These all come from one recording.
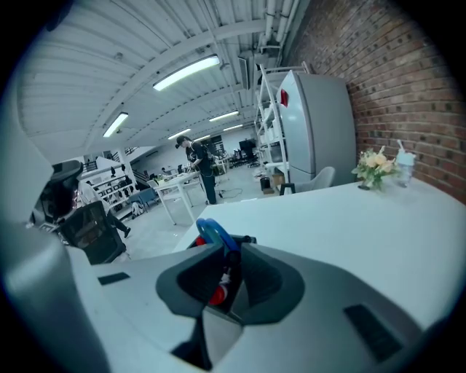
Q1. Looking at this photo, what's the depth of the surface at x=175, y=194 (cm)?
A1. 170 cm

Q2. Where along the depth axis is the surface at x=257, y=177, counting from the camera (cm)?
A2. 322 cm

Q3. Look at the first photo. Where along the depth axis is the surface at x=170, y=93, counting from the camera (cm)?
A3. 206 cm

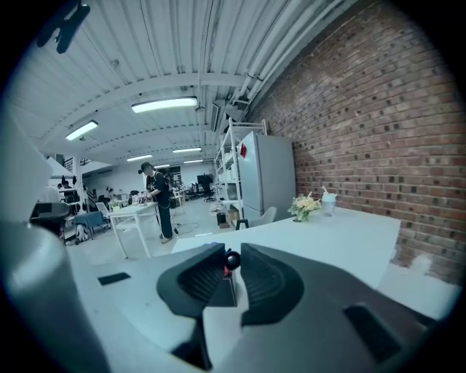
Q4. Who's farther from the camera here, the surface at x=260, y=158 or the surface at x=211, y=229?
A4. The surface at x=211, y=229

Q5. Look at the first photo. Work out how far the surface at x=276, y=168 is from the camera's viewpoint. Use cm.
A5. 223 cm

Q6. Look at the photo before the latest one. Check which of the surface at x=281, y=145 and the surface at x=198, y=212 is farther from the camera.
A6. The surface at x=198, y=212

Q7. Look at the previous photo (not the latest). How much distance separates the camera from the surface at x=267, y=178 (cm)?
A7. 236 cm

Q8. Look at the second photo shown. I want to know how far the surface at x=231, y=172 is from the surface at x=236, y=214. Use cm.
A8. 88 cm

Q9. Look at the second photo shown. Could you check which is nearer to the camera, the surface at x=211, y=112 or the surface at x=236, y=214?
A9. The surface at x=236, y=214

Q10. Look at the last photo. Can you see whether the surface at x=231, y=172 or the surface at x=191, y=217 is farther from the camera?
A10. The surface at x=191, y=217

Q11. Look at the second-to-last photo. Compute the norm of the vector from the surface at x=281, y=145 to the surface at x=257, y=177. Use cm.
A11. 201 cm

